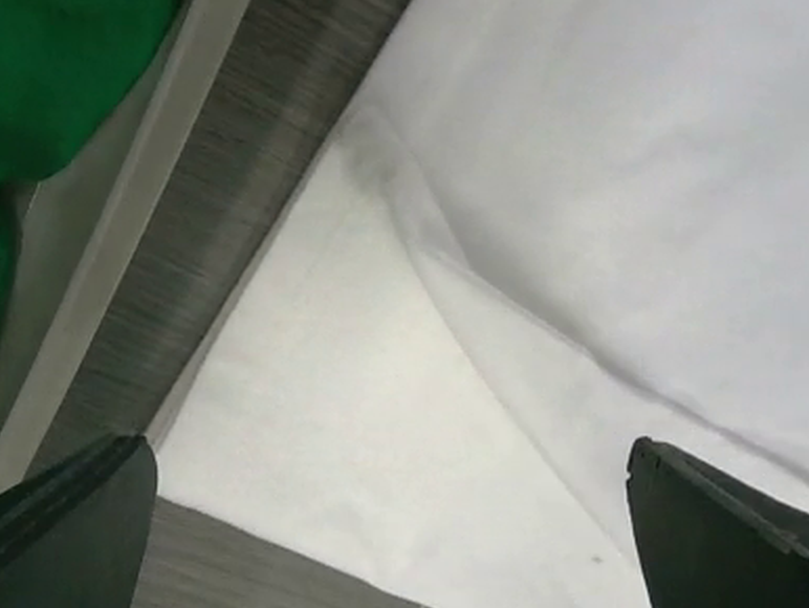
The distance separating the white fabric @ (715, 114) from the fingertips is 144 mm.
